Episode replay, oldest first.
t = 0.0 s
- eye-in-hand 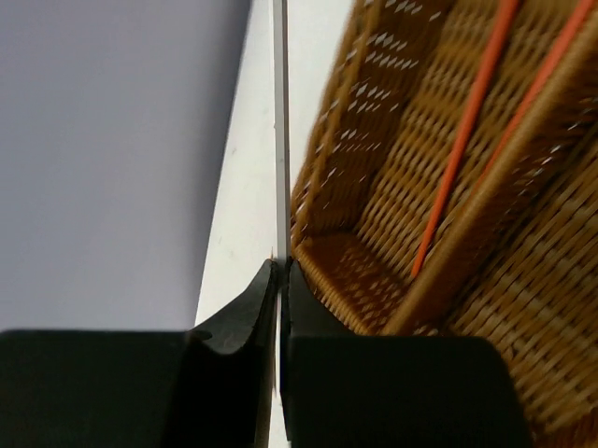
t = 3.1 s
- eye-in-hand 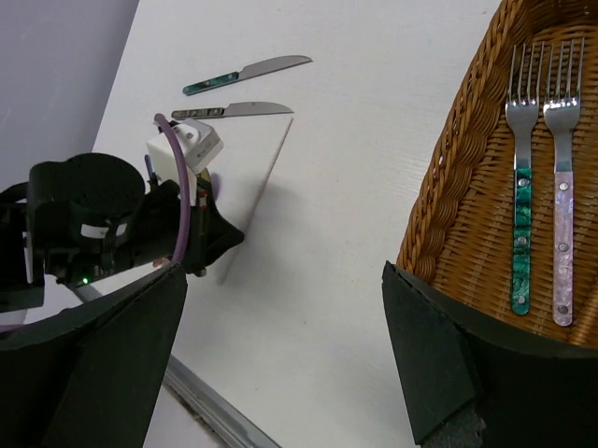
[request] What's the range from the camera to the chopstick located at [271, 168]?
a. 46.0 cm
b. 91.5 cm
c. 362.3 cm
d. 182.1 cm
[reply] a. 46.0 cm
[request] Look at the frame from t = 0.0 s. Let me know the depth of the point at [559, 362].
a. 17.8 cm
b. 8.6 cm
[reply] a. 17.8 cm
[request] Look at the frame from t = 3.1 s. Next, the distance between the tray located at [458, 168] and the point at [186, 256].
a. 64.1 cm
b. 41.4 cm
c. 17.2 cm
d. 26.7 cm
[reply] d. 26.7 cm
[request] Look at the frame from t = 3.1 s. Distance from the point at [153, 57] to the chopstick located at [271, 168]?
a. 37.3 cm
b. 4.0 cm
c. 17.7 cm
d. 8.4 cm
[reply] a. 37.3 cm
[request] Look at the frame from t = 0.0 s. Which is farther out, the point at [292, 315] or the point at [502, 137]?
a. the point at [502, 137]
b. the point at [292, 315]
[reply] a. the point at [502, 137]
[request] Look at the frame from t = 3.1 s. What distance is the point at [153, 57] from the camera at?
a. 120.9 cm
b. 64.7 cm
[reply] b. 64.7 cm
